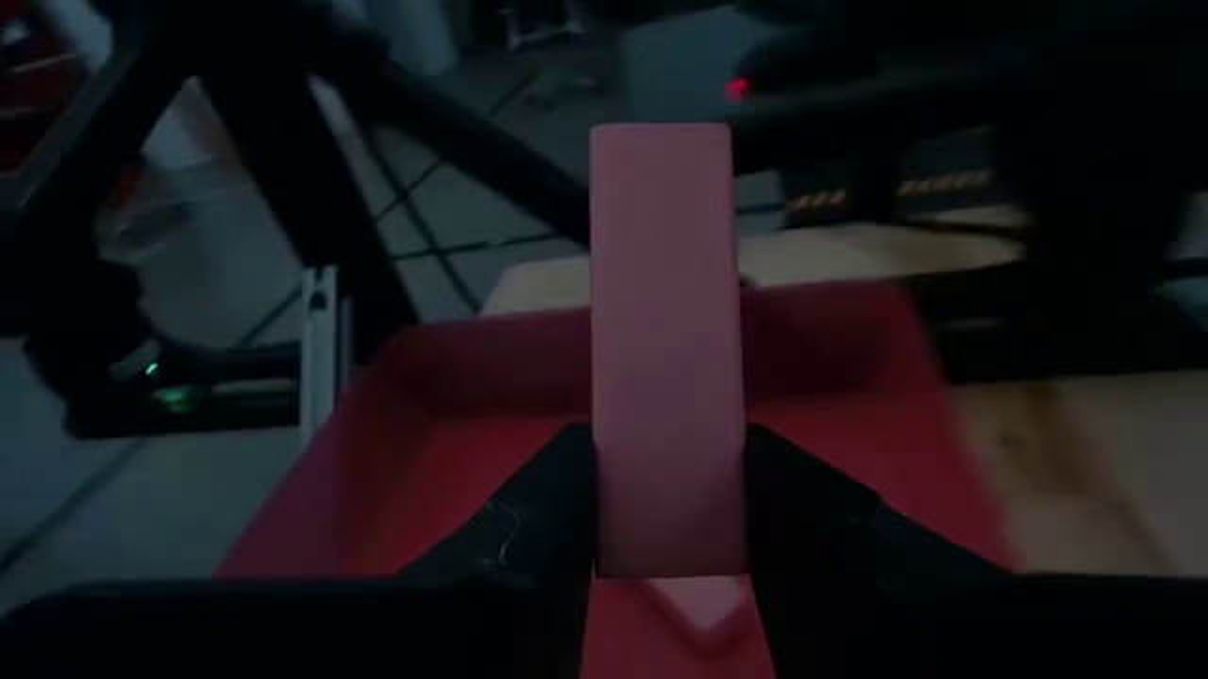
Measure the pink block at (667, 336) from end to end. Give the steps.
Actual size ≈ 7.5 cm
Edges: (663, 124), (672, 577)
Apparent size = √((672 - 663)² + (577 - 124)²) = 453 px
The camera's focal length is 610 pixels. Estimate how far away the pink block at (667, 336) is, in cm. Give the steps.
Distance = focal length · actual size / apparent size = 610 · 7.5 / 453 = 10.1 cm
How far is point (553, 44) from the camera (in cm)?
435.8
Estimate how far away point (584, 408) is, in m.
0.33
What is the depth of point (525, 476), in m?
0.08
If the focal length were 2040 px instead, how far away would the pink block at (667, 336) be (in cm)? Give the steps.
Distance = focal length · actual size / apparent size = 2040 · 7.5 / 453 = 33.8 cm
